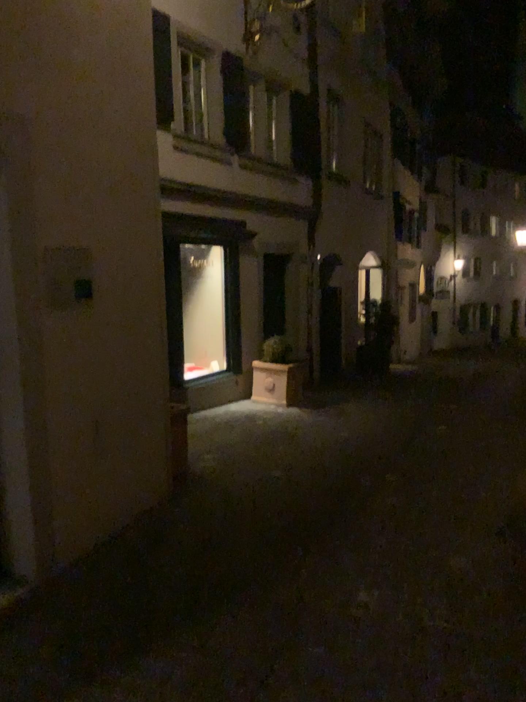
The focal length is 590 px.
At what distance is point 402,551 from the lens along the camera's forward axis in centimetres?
356

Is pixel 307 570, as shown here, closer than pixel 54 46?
No

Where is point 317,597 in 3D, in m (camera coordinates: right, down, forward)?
(0.29, 1.32, 3.04)

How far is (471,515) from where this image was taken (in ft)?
13.5

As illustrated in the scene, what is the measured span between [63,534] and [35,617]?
0.45 metres

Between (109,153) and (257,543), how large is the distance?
2.54 meters

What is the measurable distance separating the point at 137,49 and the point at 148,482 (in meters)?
2.86

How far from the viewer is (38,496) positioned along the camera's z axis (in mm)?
2922

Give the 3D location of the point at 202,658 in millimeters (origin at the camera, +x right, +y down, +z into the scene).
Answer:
(-254, 1351, 2518)

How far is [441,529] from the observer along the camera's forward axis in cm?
388

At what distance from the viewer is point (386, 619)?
281 cm

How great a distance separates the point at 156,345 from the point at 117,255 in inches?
28.9

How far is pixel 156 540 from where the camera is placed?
364cm

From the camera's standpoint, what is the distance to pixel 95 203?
3354 millimetres

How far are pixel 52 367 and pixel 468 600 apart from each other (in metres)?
2.42

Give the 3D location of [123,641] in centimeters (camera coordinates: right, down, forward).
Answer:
(-62, 133, 261)

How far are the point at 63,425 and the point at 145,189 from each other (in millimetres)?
1674

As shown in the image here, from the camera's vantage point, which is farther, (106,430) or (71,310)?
(106,430)

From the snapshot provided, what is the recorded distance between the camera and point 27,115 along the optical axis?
9.22 feet

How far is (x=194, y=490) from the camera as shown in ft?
15.2
